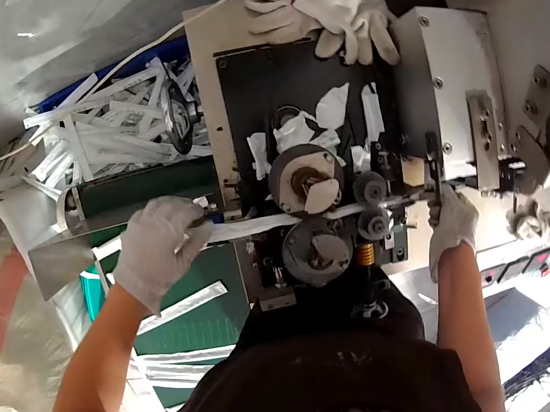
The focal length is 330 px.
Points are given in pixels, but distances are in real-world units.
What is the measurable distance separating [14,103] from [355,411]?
1.030m

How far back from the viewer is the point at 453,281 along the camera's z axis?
13.64 inches

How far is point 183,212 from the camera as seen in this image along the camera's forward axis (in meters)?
0.376

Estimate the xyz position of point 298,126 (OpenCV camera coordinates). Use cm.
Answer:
(3.4, -11.3, 46.3)

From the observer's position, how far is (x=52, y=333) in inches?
23.38

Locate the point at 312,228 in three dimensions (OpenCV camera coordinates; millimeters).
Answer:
(47, 28, 410)

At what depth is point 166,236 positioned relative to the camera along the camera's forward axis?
0.348 meters

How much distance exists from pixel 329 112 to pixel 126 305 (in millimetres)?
370

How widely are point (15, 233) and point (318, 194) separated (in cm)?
72.7

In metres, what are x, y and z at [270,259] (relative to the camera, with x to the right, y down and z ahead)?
(-0.007, 0.078, 0.475)

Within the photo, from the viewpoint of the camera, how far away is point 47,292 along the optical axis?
466 mm

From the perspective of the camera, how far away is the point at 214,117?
481 millimetres

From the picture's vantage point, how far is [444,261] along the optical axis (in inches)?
14.37

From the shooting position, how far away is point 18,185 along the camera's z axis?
0.736 meters

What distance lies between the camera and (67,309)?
2.468ft

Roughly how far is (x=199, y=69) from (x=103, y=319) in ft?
1.214
